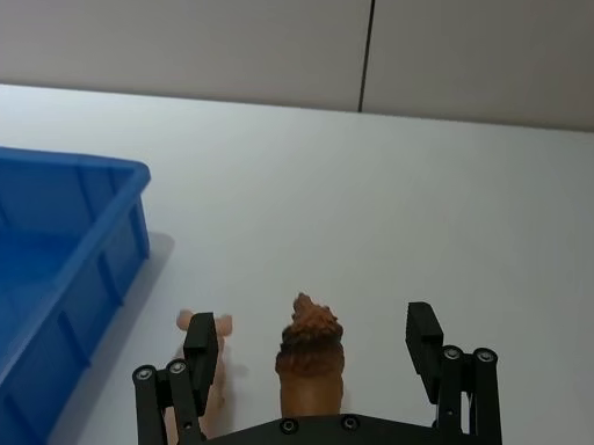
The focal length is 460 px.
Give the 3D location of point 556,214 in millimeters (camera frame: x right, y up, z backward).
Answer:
(239, 7, -417)

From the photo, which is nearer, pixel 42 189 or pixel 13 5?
pixel 42 189

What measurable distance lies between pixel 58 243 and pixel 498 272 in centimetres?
34.4

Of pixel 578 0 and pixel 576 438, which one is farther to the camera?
pixel 578 0

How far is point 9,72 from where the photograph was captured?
0.571 meters

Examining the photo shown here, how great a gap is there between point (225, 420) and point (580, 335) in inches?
9.59

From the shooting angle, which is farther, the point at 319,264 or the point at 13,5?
the point at 13,5

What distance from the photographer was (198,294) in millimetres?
331

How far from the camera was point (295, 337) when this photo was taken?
229 millimetres

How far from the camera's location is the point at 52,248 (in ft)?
1.151

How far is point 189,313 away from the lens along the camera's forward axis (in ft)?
1.004

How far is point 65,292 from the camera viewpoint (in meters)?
0.234

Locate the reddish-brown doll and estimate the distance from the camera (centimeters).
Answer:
(310, 359), 22.6 centimeters

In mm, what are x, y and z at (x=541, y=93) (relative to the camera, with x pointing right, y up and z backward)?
(281, 149, -515)

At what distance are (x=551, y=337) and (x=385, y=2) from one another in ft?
1.189

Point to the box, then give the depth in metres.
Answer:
(104,166), 0.318 metres

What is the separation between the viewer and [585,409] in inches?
10.73

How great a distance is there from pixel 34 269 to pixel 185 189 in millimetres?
142

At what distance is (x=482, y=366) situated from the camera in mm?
149
